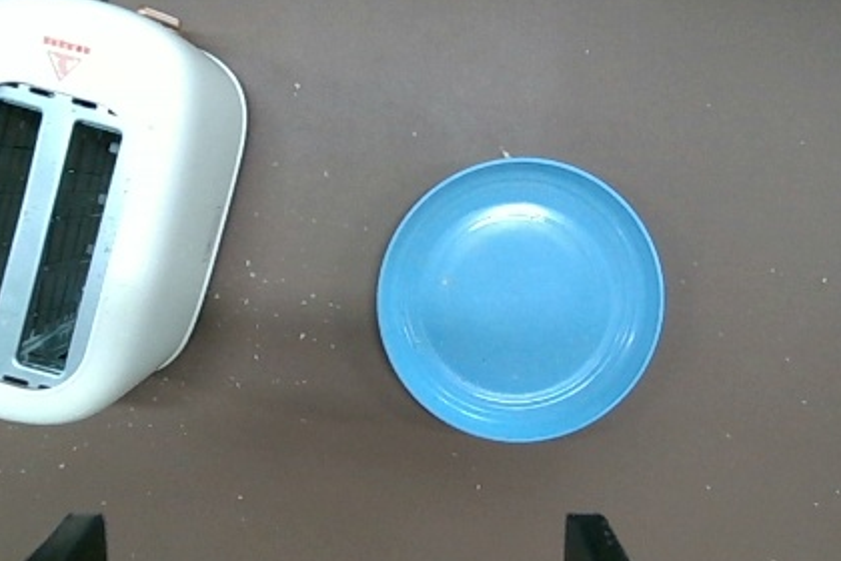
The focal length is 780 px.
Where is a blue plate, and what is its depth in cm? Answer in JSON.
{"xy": [521, 297], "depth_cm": 55.3}
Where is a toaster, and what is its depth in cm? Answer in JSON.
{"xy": [63, 207], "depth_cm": 40.9}
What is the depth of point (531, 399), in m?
0.555
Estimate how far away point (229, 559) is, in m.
0.570
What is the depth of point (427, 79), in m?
0.549
